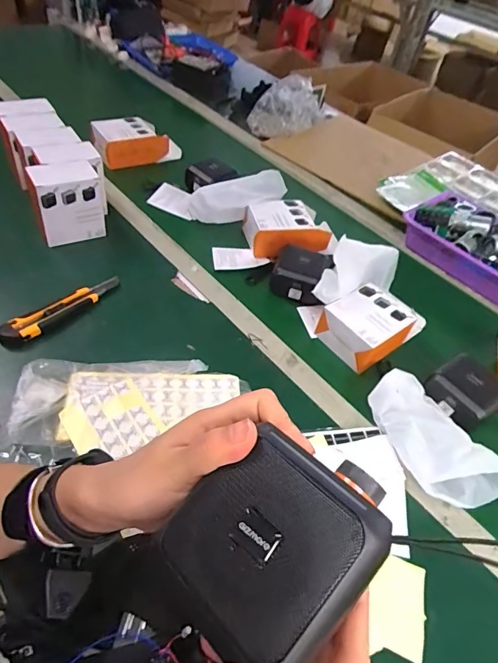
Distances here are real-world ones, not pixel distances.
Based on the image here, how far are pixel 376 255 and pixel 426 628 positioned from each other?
483mm

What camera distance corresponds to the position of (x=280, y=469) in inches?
8.14

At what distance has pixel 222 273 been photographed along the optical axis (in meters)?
0.76

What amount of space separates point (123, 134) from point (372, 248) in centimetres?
65.2

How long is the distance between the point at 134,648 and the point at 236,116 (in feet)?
4.39

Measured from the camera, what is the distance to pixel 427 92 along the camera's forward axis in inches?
75.76

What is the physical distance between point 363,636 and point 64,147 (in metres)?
0.81

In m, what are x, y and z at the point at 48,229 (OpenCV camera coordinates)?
(-0.331, -0.169, 0.694)

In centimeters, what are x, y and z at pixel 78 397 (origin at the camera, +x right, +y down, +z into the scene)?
(-21.2, 8.2, 52.2)

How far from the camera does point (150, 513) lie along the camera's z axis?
0.23 metres

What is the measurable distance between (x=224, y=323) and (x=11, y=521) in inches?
15.82

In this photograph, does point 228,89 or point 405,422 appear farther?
point 228,89

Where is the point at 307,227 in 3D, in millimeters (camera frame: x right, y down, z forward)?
(110, -196, 795)

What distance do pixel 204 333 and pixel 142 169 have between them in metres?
0.54

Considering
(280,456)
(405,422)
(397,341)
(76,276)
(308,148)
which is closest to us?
(280,456)

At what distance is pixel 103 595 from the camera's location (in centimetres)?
38.8

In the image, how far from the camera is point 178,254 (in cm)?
77.7

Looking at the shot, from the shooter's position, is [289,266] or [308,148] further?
[308,148]

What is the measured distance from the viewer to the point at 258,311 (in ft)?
2.48

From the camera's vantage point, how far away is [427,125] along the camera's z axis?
1.97 m

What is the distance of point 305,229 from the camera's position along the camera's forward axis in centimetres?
78.2

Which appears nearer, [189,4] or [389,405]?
[389,405]

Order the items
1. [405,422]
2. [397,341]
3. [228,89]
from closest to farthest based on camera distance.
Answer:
[405,422] < [397,341] < [228,89]
